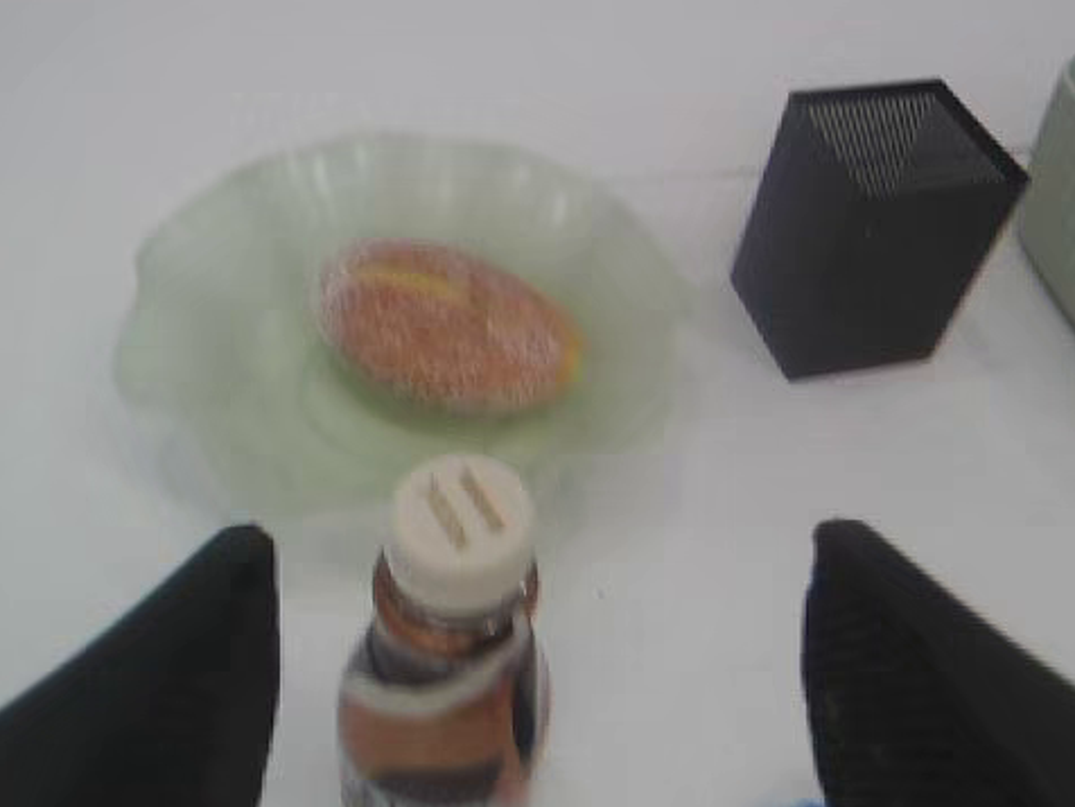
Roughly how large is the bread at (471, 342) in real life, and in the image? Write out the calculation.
Actual size ~ 10.8 cm
Endpoints: (324, 272), (566, 388)
Apparent size = sqrt((566 - 324)**2 + (388 - 272)**2) = 268 px
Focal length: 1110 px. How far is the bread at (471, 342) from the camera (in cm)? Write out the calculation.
Depth = focal length * actual size / apparent size = 1110 * 10.8 / 268 = 44.7 cm
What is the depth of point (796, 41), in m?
0.689
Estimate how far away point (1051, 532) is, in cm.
44.1
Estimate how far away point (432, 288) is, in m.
0.422
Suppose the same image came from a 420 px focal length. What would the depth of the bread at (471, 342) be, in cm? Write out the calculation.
Depth = focal length * actual size / apparent size = 420 * 10.8 / 268 = 16.9 cm
